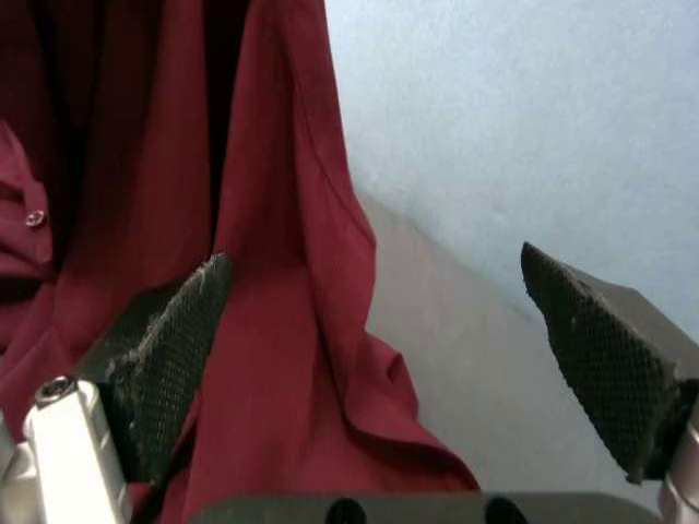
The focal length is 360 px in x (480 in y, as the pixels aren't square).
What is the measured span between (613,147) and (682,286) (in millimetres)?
127

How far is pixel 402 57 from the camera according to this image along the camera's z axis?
0.51 metres

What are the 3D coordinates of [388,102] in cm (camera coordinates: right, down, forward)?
(6.4, -18.6, 54.4)

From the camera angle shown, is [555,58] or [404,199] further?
[404,199]

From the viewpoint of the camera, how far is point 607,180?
0.39 m

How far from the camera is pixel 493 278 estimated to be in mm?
500

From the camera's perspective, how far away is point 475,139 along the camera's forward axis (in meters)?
0.47

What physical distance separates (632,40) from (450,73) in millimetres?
193

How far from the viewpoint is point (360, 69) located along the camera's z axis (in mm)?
557

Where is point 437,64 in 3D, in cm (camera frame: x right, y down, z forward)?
(12.3, -20.4, 48.2)

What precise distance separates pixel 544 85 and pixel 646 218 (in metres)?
0.15

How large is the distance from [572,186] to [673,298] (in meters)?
0.13

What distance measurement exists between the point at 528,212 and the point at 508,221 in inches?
1.01

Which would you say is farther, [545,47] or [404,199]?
[404,199]

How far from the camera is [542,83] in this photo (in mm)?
409

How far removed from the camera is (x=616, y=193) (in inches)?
15.14

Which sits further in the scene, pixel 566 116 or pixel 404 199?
pixel 404 199

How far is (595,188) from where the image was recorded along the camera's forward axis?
39.7 centimetres

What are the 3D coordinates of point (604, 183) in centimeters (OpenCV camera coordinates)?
(28.5, -6.7, 39.0)

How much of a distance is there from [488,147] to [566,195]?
103 millimetres

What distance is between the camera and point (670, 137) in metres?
0.35
